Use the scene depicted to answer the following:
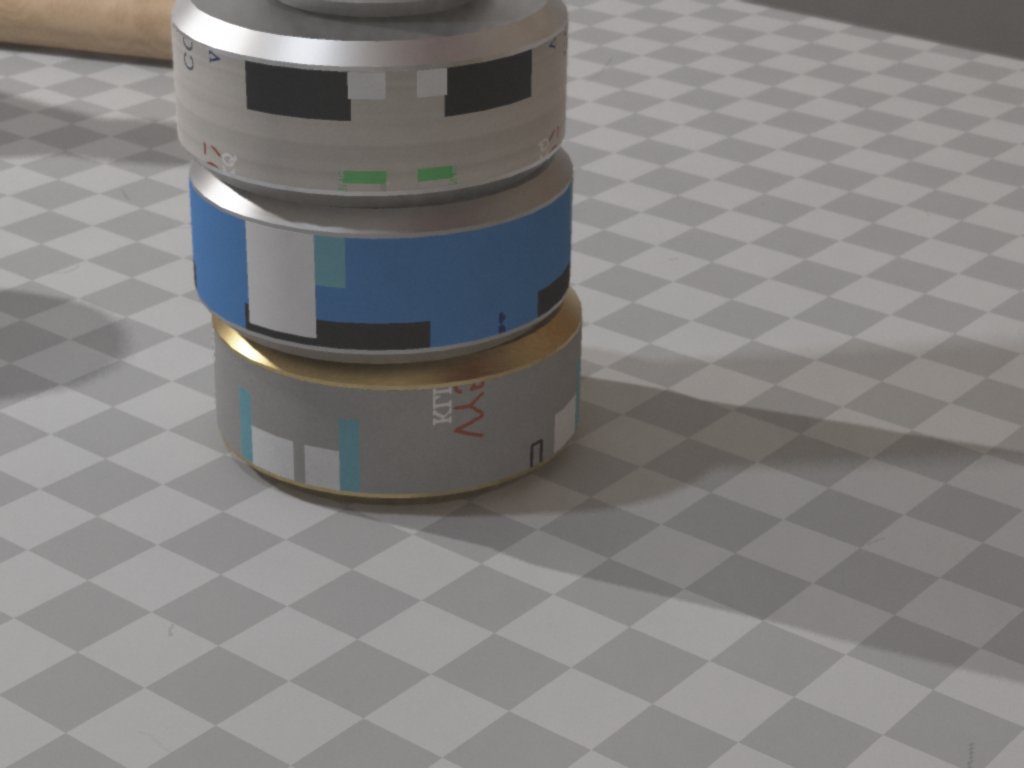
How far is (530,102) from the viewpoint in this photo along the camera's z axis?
0.430 m

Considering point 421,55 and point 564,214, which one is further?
point 564,214

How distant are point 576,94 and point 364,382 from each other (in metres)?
0.309

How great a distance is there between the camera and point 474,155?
0.424 metres

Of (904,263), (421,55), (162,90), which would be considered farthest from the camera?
(162,90)

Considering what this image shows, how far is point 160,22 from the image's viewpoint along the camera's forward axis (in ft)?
2.424

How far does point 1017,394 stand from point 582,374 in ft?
0.352

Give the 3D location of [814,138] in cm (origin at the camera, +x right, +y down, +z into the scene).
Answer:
(10.0, -8.1, 68.9)

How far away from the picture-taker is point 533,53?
426 mm

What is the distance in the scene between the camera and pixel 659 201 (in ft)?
2.076

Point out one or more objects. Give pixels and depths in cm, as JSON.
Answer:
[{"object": "can", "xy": [384, 268], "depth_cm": 42.7}]

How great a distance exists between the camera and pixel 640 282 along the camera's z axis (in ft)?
1.885

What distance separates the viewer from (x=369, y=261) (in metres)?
0.426

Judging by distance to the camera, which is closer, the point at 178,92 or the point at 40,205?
the point at 178,92

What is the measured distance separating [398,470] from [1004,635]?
13.1 cm

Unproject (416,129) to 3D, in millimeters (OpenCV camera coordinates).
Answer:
(-19, -51, 416)

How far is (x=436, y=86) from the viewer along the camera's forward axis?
0.414 meters

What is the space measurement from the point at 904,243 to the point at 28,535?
0.280 m
